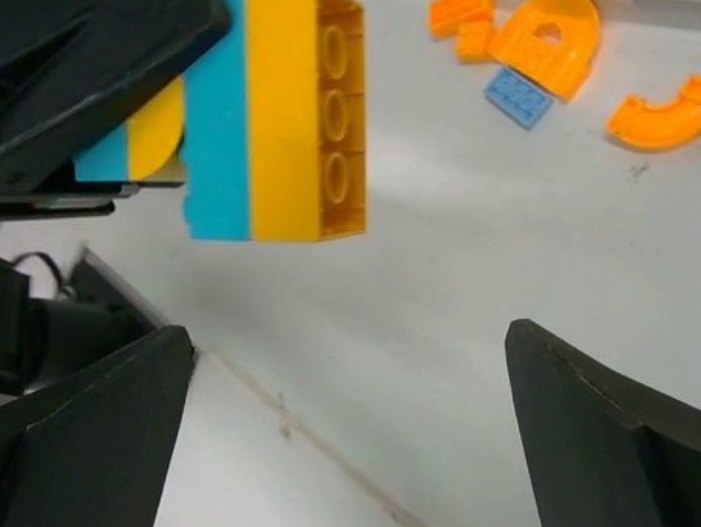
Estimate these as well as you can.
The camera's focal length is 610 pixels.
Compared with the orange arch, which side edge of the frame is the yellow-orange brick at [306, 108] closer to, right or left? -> left
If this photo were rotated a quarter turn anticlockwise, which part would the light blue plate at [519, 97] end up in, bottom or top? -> top
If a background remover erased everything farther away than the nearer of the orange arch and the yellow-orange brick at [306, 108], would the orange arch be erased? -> yes
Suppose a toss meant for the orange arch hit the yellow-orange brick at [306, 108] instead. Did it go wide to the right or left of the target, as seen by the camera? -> left
